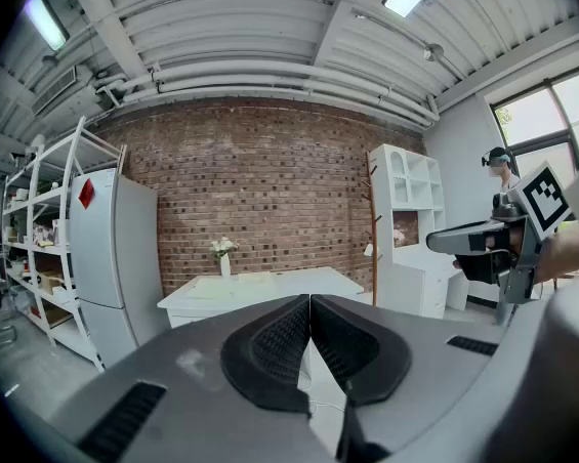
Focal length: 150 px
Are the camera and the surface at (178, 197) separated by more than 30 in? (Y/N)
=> Y
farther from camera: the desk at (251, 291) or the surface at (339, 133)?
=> the surface at (339, 133)
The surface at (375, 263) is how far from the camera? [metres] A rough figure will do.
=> 1.10 m
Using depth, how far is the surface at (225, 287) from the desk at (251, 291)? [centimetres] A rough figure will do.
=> 21 cm
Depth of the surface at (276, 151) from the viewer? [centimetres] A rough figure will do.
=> 136 cm
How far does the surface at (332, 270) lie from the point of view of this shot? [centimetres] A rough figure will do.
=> 129 cm
